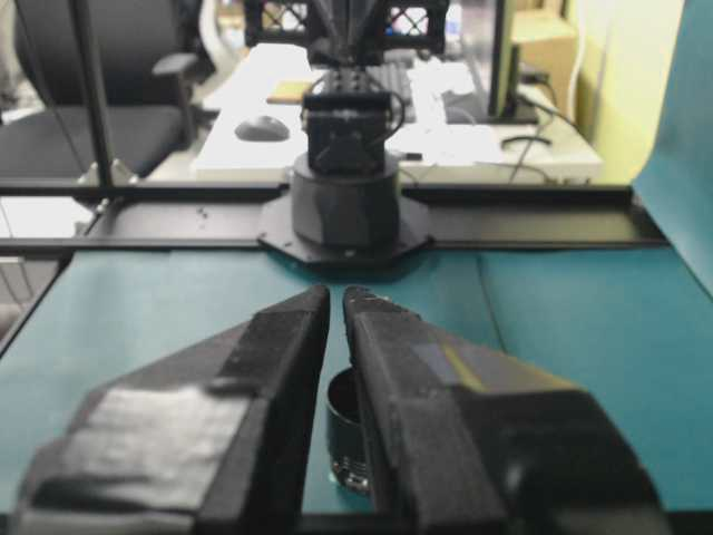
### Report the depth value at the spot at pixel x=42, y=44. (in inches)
approx. 79.3 inches

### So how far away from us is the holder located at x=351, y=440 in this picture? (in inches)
approx. 18.0 inches

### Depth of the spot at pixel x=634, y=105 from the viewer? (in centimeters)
approx. 169.7 centimeters

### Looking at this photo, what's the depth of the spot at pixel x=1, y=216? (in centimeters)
approx. 92.0 centimeters

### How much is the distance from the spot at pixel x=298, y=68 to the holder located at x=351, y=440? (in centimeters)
approx. 145.2 centimeters

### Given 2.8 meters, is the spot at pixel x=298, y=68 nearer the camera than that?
yes

